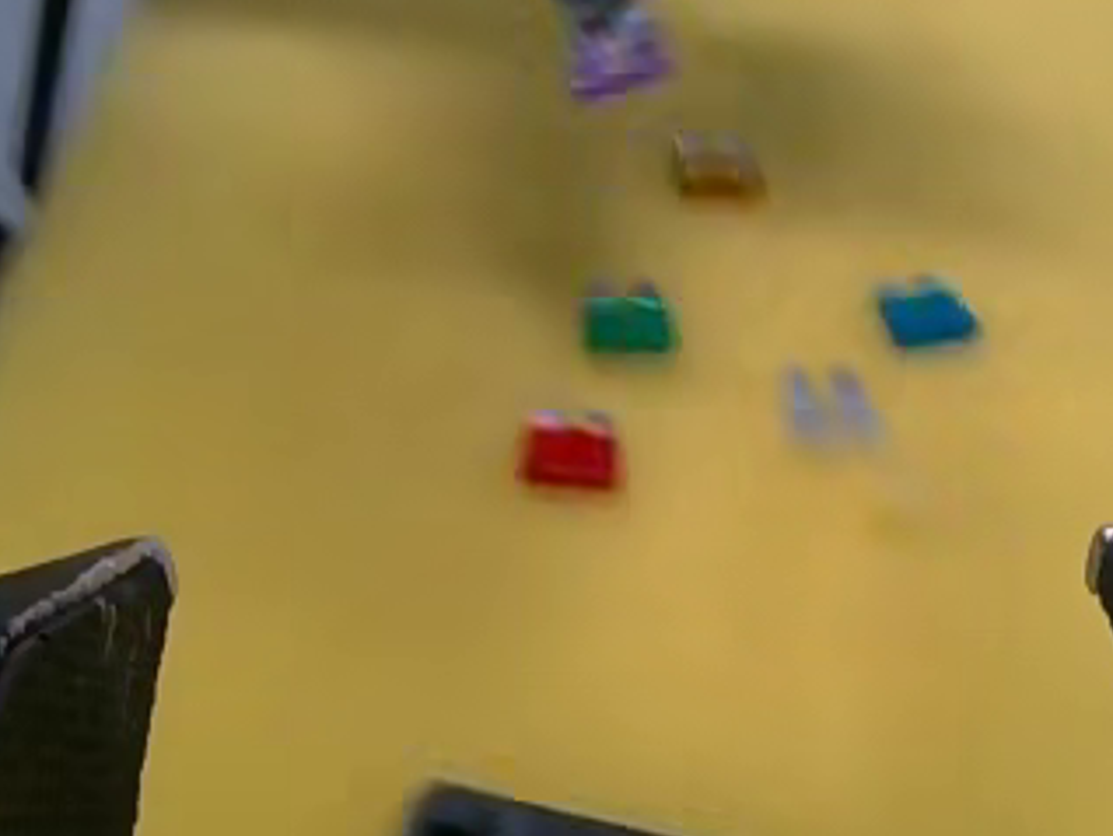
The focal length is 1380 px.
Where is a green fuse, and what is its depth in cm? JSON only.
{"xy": [628, 323], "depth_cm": 26.8}
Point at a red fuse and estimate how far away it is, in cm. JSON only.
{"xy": [565, 449], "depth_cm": 25.0}
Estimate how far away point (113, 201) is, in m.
0.288
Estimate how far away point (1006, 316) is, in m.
0.277
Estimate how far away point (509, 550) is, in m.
0.241
